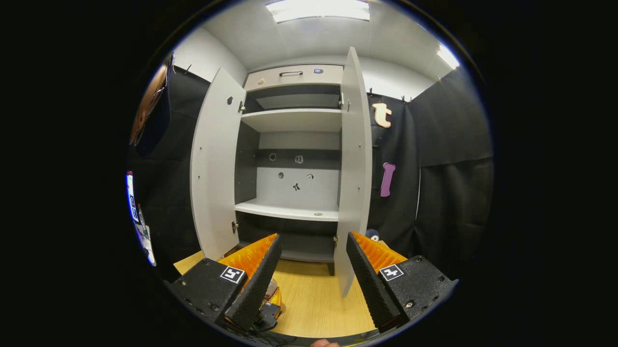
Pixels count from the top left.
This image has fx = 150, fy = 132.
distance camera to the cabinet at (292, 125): 709 mm
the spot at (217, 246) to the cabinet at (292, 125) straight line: 740 mm
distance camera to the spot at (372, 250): 105 mm
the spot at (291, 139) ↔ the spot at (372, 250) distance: 852 mm
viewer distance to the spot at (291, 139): 850 mm
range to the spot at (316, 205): 869 mm
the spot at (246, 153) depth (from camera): 722 mm
